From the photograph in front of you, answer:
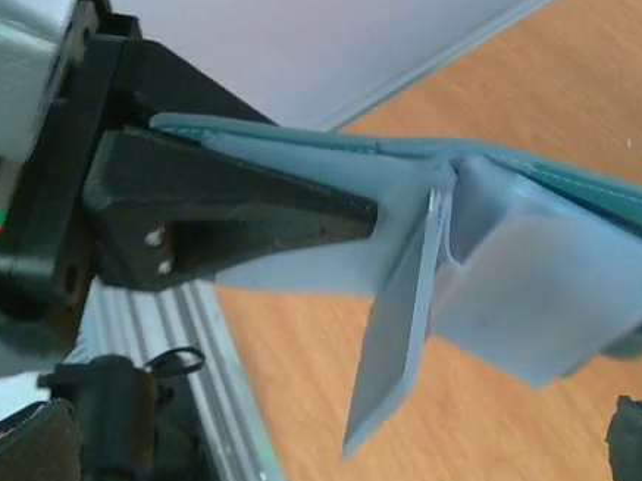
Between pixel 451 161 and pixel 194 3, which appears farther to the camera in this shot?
pixel 194 3

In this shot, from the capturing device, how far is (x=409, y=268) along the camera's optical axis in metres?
0.15

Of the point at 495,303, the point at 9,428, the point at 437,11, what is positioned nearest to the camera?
the point at 9,428

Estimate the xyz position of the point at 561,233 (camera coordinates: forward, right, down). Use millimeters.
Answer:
(149, 63, -2)

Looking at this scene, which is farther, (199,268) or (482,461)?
(482,461)

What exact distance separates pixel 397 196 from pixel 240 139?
0.05 m

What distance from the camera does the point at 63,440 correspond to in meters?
0.09

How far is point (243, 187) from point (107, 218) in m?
0.03

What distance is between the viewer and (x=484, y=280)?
0.17 m

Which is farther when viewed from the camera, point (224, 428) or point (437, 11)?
point (437, 11)

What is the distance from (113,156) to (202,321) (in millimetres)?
437

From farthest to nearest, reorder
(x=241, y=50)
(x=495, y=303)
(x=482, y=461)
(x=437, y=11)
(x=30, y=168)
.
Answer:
1. (x=437, y=11)
2. (x=241, y=50)
3. (x=482, y=461)
4. (x=495, y=303)
5. (x=30, y=168)

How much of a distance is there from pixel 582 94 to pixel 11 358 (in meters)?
0.64

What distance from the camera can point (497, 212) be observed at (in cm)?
15.1

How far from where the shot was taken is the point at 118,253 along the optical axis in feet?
0.52

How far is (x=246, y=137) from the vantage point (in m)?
0.15

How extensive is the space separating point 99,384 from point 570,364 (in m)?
0.30

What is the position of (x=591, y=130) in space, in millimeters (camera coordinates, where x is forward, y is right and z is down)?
(509, 244, -99)

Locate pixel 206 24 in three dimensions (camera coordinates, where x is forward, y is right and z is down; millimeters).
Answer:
(554, -110, -208)

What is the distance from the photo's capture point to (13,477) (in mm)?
79

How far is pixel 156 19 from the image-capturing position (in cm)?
53.3

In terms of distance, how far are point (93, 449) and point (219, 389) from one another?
0.16m

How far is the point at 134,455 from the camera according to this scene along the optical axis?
0.37m
